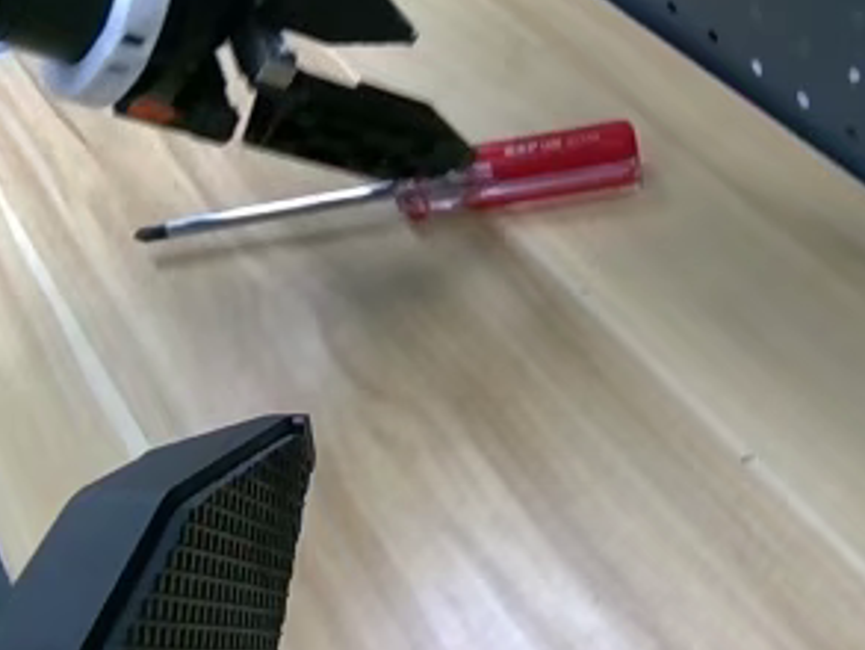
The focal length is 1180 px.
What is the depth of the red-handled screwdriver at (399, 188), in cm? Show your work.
Physical size ≈ 18.1 cm
Edge pixels: (138, 227), (635, 153)
Apparent size = √((635 − 138)² + (227 − 153)²) = 502 px
Depth = focal length × physical size / apparent size = 1180 × 18.1 / 502 = 42.5 cm
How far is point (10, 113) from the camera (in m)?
0.49
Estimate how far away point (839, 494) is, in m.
0.32
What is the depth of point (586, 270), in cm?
38.8
